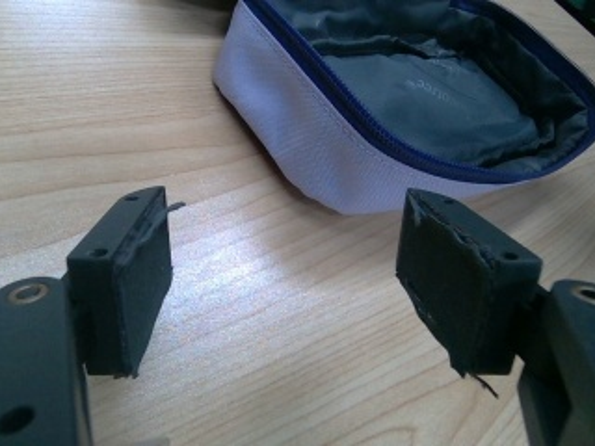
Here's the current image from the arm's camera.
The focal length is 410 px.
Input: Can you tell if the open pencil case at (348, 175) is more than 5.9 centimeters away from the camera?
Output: Yes
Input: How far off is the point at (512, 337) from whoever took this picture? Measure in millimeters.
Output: Roughly 78 millimeters
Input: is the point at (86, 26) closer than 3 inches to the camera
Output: No
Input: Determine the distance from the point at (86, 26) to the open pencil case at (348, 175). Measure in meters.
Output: Roughly 0.128 meters
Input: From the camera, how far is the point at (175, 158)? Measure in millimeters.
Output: Roughly 147 millimeters
